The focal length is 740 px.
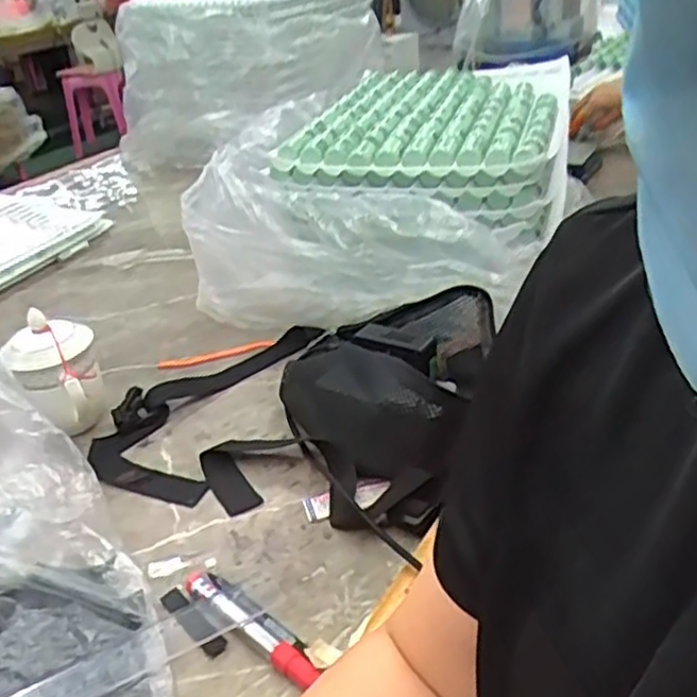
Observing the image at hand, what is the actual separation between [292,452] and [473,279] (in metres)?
0.243

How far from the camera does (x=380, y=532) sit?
1.933ft

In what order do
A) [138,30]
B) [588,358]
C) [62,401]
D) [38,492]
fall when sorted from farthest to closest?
1. [138,30]
2. [62,401]
3. [38,492]
4. [588,358]

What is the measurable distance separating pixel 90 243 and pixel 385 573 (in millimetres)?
882

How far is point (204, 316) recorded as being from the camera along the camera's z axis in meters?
0.975

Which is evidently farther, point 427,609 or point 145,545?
point 145,545

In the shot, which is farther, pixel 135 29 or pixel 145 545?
pixel 135 29

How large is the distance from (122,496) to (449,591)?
1.330 feet

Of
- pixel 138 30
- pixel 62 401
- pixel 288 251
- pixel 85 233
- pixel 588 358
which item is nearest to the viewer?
pixel 588 358

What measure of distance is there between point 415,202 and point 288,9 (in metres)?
0.921

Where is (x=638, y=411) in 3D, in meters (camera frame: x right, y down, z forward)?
(0.096, 0.021, 0.245)

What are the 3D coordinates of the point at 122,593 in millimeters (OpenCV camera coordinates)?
(-168, 182, 550)

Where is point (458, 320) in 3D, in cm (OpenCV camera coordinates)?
(11.2, -2.9, 75.6)

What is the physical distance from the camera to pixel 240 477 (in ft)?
2.172

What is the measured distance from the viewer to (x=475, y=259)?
28.45 inches

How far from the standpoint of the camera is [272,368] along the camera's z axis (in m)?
0.821

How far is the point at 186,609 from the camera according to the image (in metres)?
0.524

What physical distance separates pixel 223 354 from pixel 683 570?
0.690 metres

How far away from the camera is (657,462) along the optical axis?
23.6 cm

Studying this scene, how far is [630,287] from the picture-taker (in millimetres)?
256

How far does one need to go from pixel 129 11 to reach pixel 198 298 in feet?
2.838

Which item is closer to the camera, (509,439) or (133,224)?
(509,439)

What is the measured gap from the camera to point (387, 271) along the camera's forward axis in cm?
74.0
